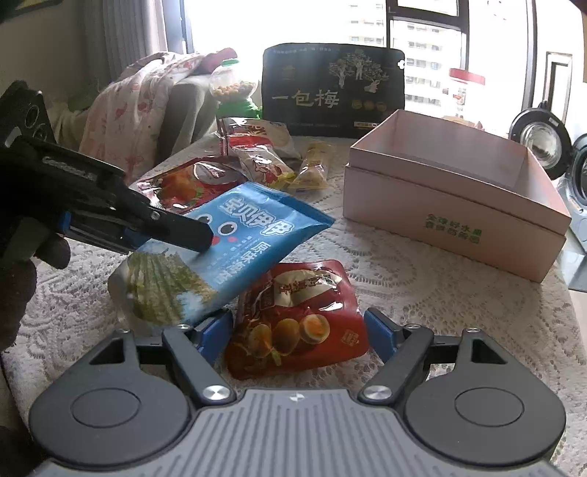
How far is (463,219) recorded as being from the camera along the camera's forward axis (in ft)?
0.593

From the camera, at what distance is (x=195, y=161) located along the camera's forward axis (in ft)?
1.057

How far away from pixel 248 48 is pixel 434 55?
172.0cm

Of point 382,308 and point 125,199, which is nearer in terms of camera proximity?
point 125,199

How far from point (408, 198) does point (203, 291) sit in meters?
0.161

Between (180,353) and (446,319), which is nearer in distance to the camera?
(180,353)

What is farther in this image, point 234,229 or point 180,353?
point 234,229

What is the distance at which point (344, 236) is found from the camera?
224mm

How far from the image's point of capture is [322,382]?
0.122 metres

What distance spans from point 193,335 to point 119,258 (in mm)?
175

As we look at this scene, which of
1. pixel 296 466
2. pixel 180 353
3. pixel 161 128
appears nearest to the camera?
pixel 296 466

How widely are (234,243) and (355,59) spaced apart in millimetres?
378

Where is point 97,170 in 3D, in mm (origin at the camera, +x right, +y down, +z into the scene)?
(-97, -38, 103)

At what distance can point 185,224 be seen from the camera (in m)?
0.147

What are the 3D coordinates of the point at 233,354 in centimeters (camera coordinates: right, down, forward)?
(-2.8, 4.7, 11.3)

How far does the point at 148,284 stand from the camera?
141 mm

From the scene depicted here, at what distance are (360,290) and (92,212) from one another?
17.3 centimetres

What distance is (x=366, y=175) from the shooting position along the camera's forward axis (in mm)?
208

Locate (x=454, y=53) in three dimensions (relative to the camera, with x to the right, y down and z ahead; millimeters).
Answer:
(1335, -1651, 1579)

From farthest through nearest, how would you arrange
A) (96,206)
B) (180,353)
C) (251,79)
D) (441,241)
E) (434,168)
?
(251,79) → (441,241) → (434,168) → (96,206) → (180,353)

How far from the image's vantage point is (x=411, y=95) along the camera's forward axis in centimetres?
199.7

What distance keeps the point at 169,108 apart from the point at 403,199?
0.482 m

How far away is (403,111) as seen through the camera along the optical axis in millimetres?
317
